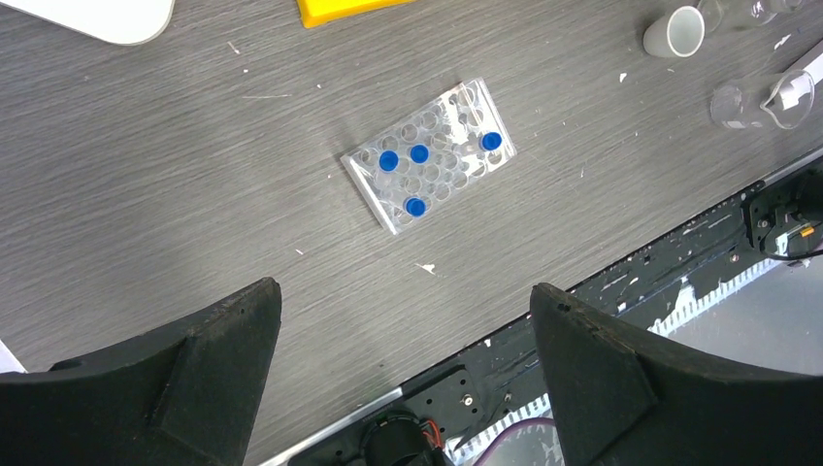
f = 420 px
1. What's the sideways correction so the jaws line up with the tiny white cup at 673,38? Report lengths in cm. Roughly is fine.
Probably 26 cm to the right.
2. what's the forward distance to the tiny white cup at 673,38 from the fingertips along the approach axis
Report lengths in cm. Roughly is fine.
Looks like 32 cm.
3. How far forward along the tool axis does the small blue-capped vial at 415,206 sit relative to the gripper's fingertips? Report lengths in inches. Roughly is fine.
About 5 in, forward only.
